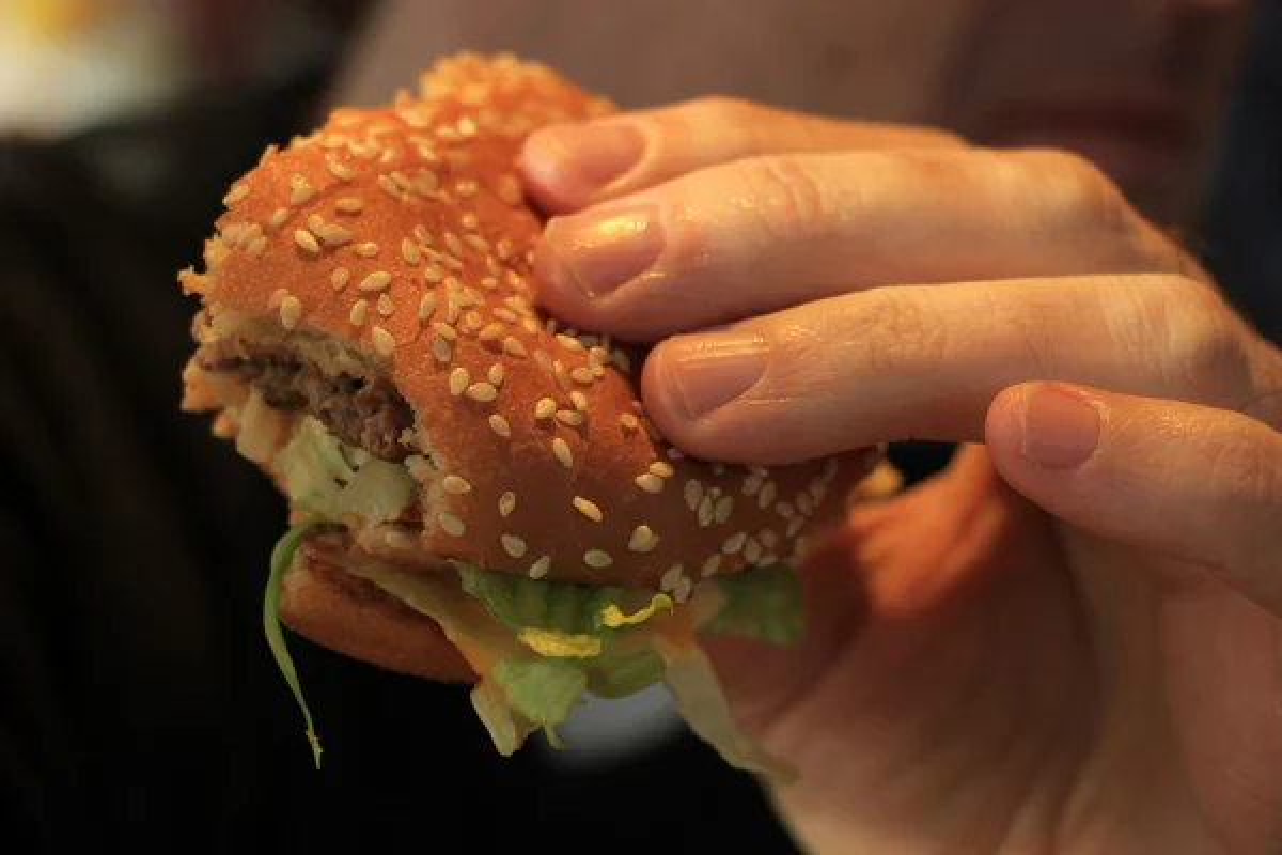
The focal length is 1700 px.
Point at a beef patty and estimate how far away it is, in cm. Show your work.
Pixel: (323, 396)
Endpoints: (212, 349), (413, 452)
Apparent size = √((413 - 212)² + (452 - 349)²) = 226 px
True size ≈ 2.7 cm
Depth = focal length · true size / apparent size = 1700 · 2.7 / 226 = 20.3 cm
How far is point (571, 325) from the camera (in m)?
0.21
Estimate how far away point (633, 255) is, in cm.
20.8
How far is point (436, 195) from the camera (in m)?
0.21
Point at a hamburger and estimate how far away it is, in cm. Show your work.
Pixel: (475, 426)
Endpoints: (270, 150), (763, 772)
Apparent size = √((763 - 270)² + (772 - 150)²) = 794 px
True size ≈ 9.7 cm
Depth = focal length · true size / apparent size = 1700 · 9.7 / 794 = 20.8 cm
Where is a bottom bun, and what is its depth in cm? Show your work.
Pixel: (364, 623)
Endpoints: (283, 580), (477, 678)
Apparent size = √((477 - 283)² + (678 - 580)²) = 217 px
True size ≈ 2.8 cm
Depth = focal length · true size / apparent size = 1700 · 2.8 / 217 = 21.9 cm
